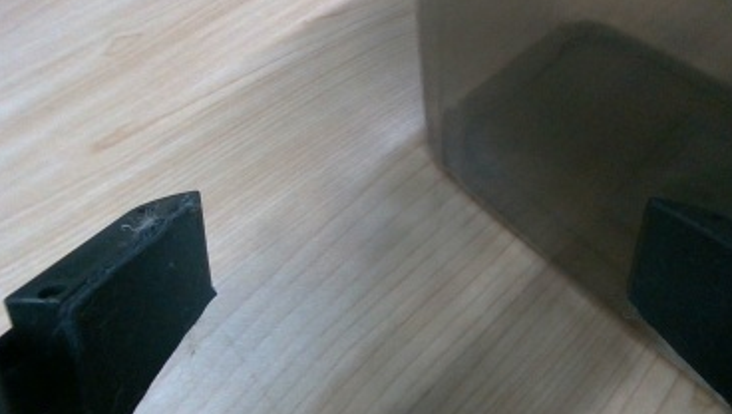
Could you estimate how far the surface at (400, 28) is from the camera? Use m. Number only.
0.219

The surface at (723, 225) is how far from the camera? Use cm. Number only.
6.9

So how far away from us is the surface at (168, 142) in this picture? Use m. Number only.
0.194

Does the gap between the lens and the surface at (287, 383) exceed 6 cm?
Yes.

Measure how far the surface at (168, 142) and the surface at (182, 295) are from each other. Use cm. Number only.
13.6

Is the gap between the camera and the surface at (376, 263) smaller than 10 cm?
No.

